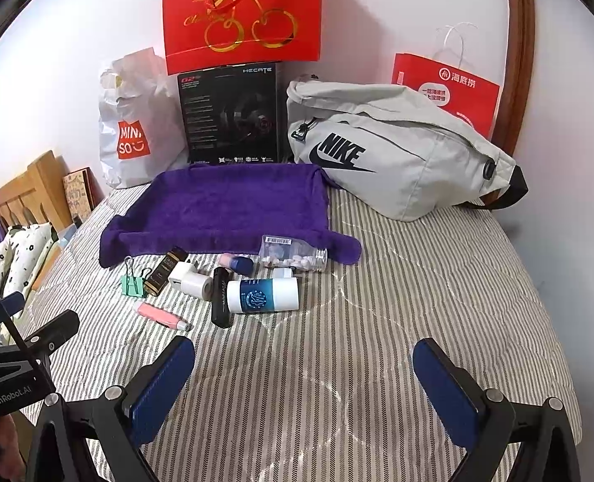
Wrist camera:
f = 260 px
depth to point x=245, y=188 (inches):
18.2
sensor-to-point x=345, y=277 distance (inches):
12.2
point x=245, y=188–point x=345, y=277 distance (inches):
10.2
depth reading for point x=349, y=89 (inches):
15.0
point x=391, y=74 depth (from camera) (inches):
18.1
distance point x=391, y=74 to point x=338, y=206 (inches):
13.8
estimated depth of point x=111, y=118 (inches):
15.9
